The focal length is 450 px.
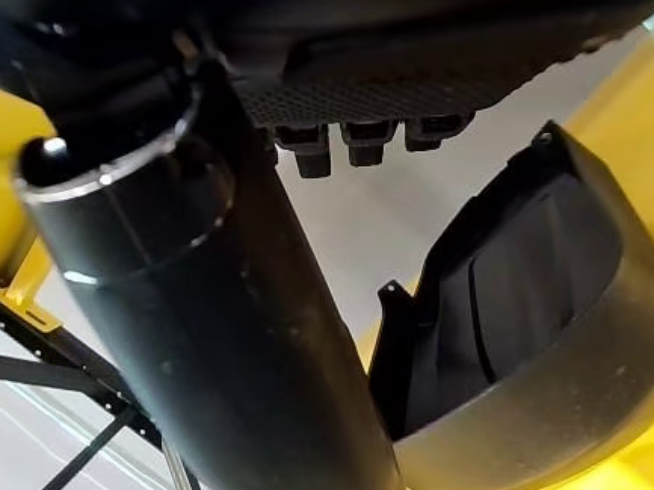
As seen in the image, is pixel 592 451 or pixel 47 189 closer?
pixel 47 189

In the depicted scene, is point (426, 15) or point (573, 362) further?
point (573, 362)

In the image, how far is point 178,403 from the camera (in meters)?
0.077

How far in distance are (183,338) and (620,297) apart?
115 mm

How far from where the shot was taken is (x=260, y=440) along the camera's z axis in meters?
0.080

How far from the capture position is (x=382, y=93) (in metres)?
0.068

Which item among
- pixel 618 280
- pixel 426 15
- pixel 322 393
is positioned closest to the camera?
pixel 426 15

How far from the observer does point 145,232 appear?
64mm

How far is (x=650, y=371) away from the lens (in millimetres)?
127

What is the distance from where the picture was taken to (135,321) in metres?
0.070

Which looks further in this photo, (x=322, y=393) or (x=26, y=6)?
(x=322, y=393)

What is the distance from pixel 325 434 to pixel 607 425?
96 millimetres

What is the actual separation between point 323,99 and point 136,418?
2.264 ft

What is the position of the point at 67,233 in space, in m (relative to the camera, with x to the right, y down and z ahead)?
(-0.036, -0.002, 0.064)

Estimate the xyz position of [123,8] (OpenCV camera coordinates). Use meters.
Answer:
(-0.024, -0.027, 0.055)

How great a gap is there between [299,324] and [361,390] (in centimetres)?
2.4

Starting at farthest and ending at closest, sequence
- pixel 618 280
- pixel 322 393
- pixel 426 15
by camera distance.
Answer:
pixel 618 280, pixel 322 393, pixel 426 15

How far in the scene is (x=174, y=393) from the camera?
3.00 inches

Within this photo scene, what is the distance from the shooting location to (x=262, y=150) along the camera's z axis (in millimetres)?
69

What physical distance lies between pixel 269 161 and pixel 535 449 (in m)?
0.127

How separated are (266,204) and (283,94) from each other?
1.6cm

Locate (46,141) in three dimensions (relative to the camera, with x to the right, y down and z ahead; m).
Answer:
(-0.040, -0.015, 0.066)

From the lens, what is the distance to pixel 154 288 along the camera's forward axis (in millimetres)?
68
